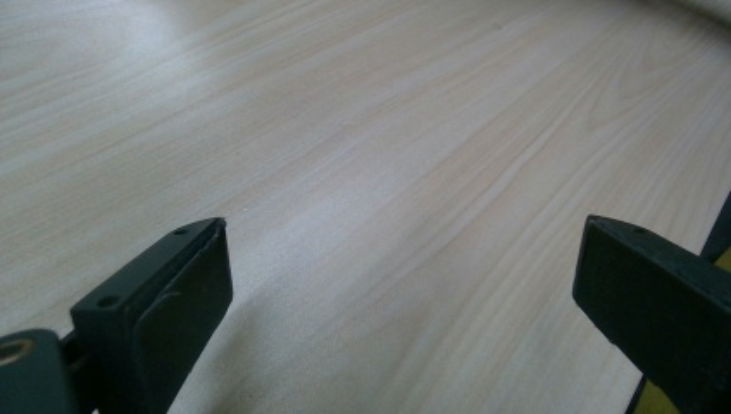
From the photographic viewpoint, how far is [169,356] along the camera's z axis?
6.8cm

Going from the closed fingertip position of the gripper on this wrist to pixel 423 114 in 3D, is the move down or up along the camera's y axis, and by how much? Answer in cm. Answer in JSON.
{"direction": "up", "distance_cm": 5.0}

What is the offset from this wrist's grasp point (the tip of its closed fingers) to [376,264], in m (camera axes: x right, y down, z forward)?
(-0.006, 0.014, 0.022)

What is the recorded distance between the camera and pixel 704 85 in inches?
9.15

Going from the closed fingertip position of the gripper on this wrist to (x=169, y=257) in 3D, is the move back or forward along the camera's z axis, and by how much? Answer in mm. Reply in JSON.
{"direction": "back", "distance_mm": 42}

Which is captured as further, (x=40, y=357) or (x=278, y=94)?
(x=278, y=94)

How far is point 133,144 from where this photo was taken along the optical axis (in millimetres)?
141

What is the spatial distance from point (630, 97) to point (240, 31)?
0.709 feet

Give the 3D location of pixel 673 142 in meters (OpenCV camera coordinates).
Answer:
(0.166, -0.034, 0.199)

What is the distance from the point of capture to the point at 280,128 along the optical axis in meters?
0.156

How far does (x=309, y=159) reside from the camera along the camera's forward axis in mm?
151

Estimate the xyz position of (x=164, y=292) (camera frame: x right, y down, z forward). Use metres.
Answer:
(-0.035, 0.015, 0.066)

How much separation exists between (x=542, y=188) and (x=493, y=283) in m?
0.055

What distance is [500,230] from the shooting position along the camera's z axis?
0.495 feet

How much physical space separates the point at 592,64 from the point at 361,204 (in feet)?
0.584

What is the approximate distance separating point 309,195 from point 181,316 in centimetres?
7.7

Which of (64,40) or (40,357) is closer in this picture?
(40,357)

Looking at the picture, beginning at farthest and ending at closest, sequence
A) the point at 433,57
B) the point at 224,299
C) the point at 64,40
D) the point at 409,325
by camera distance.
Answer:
the point at 433,57
the point at 64,40
the point at 409,325
the point at 224,299

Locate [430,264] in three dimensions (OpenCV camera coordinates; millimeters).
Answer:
(24, 22, 138)

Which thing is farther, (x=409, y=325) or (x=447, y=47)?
(x=447, y=47)

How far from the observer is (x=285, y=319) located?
4.71 inches

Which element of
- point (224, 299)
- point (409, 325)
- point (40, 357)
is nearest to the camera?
point (40, 357)

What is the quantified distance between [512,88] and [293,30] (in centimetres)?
11.8

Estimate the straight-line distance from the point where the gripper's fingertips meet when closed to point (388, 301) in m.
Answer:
0.031

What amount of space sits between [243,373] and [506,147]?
0.143 m

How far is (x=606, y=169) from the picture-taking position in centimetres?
17.9

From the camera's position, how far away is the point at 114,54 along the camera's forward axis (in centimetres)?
16.0
